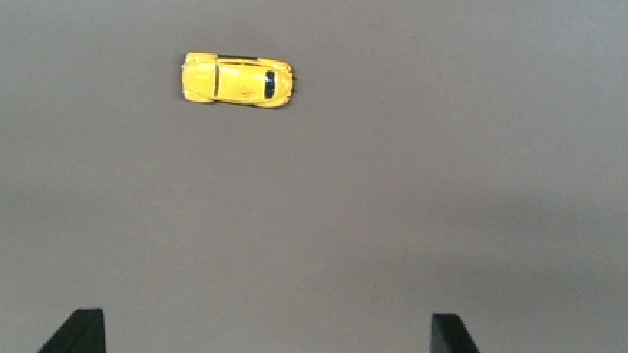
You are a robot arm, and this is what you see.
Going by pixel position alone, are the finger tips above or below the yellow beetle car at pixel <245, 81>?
Below.
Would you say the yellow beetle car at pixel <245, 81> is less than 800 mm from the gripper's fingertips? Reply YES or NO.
YES.
